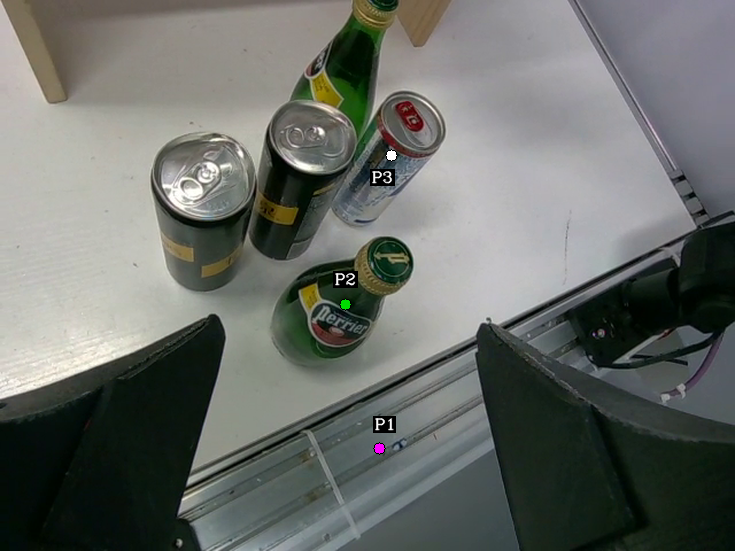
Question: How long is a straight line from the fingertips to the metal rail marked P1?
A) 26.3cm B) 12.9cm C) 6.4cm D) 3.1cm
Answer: A

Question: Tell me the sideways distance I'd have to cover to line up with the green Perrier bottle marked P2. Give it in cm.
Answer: Left: 0.7cm.

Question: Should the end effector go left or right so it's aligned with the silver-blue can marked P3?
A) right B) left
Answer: A

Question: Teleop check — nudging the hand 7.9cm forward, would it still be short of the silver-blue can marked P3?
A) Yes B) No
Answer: A

